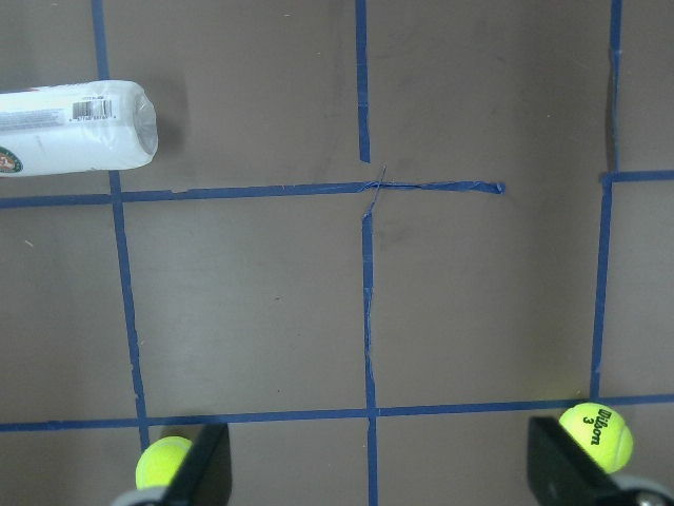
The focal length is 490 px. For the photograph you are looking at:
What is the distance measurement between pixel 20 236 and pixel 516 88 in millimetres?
513

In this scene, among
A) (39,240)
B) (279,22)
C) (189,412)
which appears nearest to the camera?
(279,22)

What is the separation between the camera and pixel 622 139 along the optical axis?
47.5 centimetres

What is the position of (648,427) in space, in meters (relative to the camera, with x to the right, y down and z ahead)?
(0.336, 0.196, 0.534)

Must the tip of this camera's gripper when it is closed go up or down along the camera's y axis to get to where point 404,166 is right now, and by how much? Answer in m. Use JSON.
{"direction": "up", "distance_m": 0.142}

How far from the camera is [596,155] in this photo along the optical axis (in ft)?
1.57

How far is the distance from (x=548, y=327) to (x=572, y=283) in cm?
5.2

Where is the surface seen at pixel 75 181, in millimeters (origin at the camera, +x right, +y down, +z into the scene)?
(-265, -67, 481)

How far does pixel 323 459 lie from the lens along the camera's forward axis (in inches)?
21.19

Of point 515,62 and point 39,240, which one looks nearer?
point 515,62

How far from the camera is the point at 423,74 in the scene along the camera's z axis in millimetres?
462

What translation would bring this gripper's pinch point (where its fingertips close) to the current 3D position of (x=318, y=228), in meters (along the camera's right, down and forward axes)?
(-0.036, -0.082, 0.330)

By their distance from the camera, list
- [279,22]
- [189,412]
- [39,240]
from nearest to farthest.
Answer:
[279,22], [39,240], [189,412]

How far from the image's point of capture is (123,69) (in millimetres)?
460

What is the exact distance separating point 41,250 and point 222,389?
0.23 m

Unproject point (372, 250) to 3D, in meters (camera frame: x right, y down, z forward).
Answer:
(0.029, 0.001, 0.494)

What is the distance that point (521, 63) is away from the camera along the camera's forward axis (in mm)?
461

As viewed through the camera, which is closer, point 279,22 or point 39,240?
point 279,22

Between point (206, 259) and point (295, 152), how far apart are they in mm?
141

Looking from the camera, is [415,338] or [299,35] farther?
[415,338]

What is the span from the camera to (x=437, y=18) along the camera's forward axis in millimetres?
453

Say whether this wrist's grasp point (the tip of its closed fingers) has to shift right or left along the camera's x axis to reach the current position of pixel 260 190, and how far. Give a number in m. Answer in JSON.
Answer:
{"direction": "left", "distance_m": 0.093}

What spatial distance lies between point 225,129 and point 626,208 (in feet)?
1.33

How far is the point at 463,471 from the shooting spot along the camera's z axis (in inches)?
21.32

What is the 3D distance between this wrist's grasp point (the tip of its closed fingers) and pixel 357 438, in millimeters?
401

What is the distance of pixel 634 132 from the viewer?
0.47m

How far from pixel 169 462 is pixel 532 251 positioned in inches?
16.59
